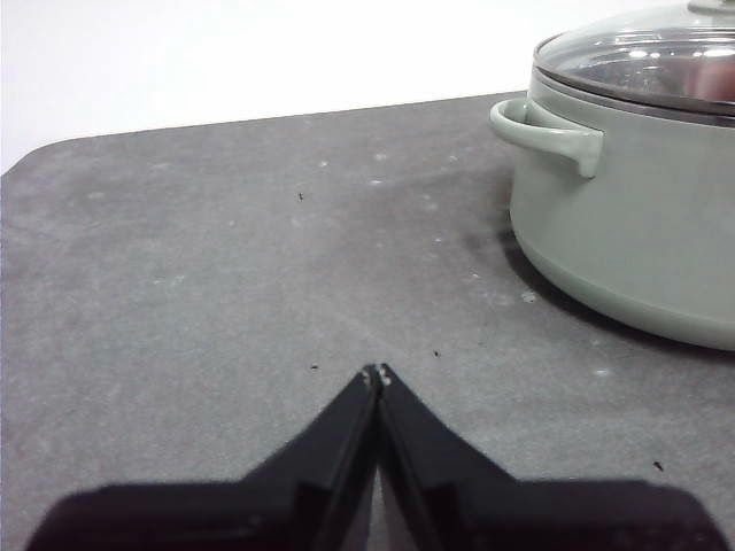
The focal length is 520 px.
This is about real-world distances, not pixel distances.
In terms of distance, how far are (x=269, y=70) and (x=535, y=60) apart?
0.499 meters

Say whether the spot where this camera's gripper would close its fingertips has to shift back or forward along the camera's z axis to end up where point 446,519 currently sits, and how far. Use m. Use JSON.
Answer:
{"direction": "back", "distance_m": 0.072}

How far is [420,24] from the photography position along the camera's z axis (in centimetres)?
73.1

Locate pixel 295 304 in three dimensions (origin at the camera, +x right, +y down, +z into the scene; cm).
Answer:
(-5.6, 2.0, 36.2)

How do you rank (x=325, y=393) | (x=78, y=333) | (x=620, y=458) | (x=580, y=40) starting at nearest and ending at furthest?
(x=620, y=458) → (x=325, y=393) → (x=78, y=333) → (x=580, y=40)

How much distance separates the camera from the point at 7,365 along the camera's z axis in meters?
0.326

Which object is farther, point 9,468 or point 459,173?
point 459,173

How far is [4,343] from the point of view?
1.130 feet

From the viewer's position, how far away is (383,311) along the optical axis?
0.351 meters

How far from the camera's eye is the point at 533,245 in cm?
34.1

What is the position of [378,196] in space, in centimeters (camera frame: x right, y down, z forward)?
(0.2, -7.7, 50.5)

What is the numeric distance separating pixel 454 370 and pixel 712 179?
0.520ft

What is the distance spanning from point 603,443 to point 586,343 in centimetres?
7.3

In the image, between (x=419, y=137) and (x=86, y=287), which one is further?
(x=419, y=137)

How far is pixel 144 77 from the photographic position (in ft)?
2.297

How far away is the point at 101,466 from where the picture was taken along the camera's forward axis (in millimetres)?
260

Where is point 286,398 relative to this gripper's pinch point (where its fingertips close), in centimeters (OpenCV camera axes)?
(-5.0, 4.1, 15.7)

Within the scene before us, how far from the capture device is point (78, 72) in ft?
2.236

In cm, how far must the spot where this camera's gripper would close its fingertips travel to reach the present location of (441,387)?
16.5

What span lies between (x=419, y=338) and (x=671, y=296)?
0.140m

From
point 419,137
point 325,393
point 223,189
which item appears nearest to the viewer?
point 325,393

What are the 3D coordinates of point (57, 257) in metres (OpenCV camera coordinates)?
(-0.265, -0.015, 0.436)

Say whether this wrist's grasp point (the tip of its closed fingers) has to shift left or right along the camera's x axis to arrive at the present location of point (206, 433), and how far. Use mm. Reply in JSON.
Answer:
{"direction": "left", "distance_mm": 88}

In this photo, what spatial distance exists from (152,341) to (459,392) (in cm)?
19.8

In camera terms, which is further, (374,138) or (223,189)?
(374,138)

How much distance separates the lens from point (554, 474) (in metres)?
0.241

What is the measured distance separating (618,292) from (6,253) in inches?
18.91
